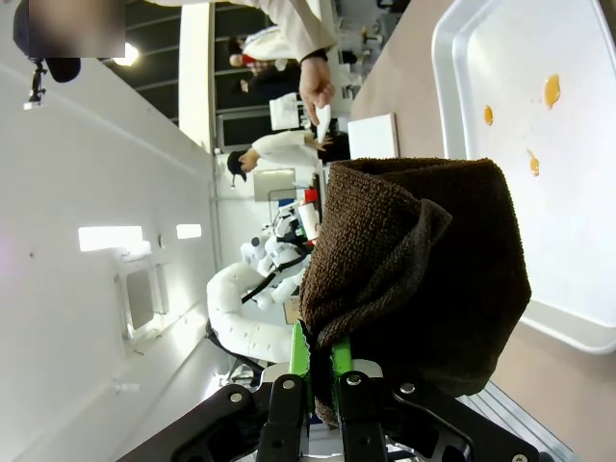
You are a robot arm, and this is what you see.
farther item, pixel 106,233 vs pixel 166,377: Pixel 166,377.
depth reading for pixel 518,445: 7 centimeters.
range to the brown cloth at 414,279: 12 centimeters.
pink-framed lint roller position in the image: Pink-framed lint roller not visible.
